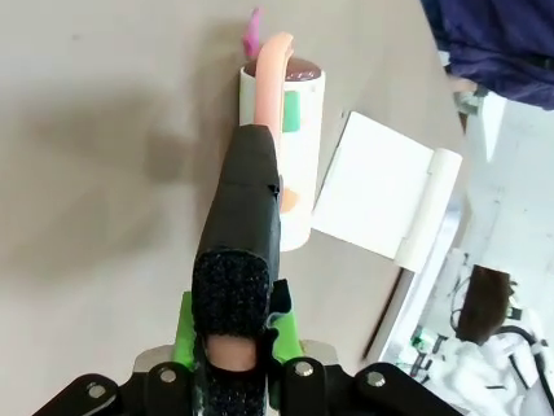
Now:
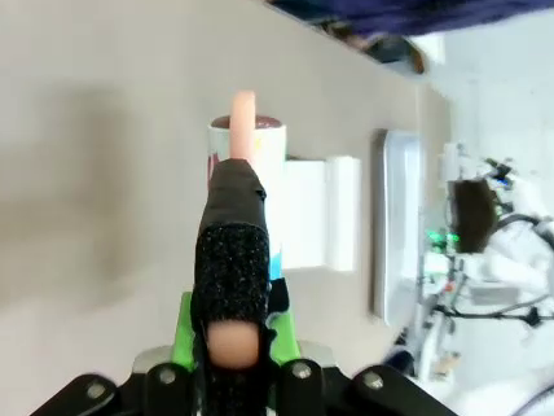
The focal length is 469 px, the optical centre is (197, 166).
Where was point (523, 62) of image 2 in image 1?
[552, 204]
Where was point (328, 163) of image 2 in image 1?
[436, 154]
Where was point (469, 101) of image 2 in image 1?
[487, 220]
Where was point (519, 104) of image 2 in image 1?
[533, 241]
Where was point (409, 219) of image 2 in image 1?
[423, 287]
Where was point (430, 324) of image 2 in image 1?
hidden
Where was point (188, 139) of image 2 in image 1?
[332, 54]
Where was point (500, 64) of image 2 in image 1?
[530, 196]
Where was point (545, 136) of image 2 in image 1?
[545, 280]
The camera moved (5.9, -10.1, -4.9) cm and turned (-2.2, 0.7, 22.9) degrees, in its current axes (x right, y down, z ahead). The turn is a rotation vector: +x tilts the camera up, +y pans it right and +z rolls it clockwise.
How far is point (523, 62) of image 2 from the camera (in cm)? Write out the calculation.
Same point in image 1: (552, 204)
Lens distortion: too large to triangulate
Estimated depth ≈ 303.6 cm
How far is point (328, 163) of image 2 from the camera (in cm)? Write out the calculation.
Same point in image 1: (436, 154)
Lens distortion: too large to triangulate
Estimated depth ≈ 42.6 cm
